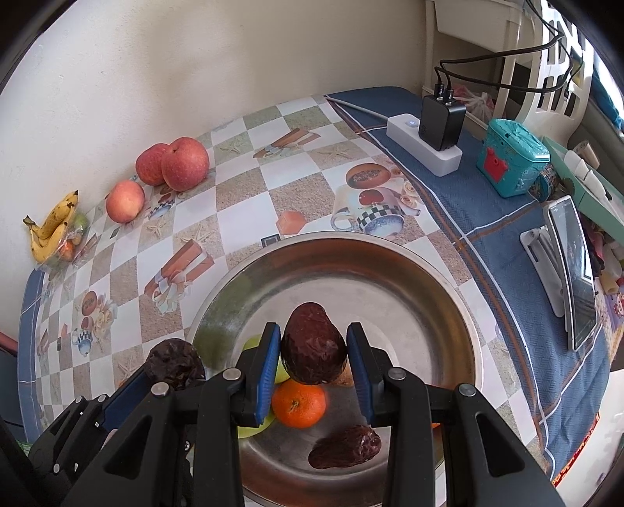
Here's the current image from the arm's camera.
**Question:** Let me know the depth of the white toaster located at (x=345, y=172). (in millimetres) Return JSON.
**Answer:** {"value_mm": null}

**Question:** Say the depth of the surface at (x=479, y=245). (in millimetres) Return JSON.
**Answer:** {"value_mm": 191}

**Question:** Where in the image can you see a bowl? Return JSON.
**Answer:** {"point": [429, 296]}

